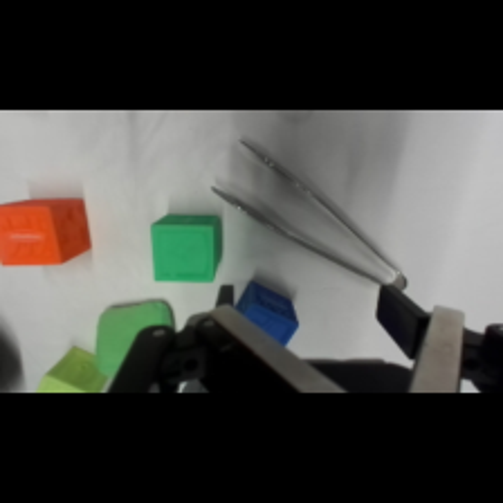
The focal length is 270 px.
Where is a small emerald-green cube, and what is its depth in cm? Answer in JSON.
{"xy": [117, 326], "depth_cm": 31.0}
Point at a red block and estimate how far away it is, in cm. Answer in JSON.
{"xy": [50, 232], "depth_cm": 24.4}
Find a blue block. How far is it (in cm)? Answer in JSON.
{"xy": [272, 313], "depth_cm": 26.9}
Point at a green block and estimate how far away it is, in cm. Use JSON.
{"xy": [185, 248], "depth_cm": 24.9}
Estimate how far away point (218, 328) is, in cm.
10.2
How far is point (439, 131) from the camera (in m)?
0.27
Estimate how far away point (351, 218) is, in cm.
29.7
